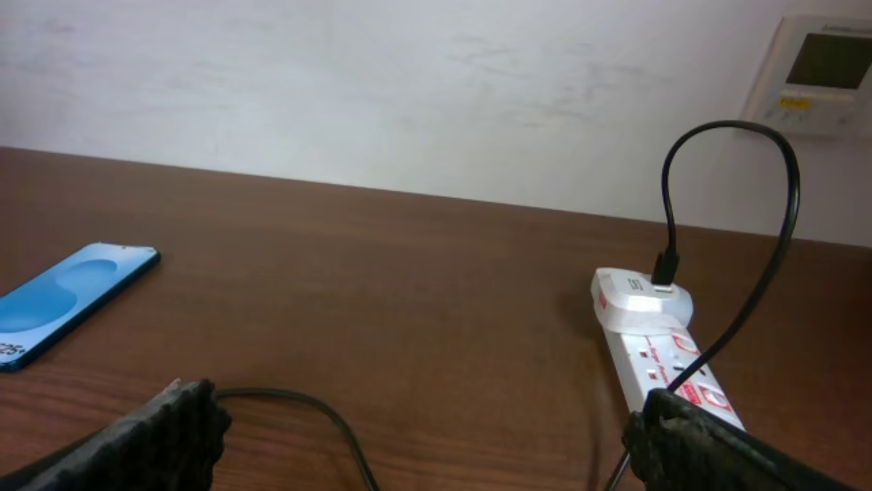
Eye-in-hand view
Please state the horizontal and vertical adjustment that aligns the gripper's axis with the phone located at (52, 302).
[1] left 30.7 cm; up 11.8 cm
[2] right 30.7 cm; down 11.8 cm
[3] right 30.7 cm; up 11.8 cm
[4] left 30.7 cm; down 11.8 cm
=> 4
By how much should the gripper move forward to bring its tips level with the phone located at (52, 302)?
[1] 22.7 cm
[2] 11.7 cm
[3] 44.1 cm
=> 1
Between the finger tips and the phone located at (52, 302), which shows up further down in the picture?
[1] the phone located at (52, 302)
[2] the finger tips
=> 2
